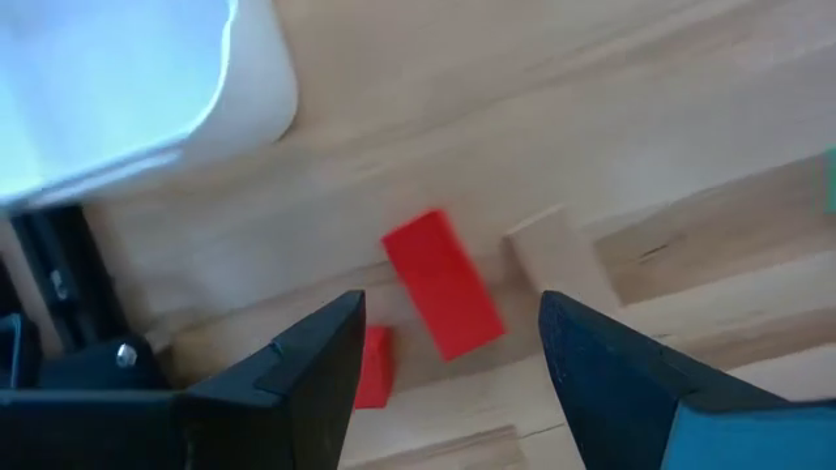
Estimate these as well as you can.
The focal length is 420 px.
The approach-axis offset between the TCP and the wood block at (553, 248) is 9.1cm.
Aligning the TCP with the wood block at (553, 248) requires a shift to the right.
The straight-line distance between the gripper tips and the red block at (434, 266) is 7.3cm.
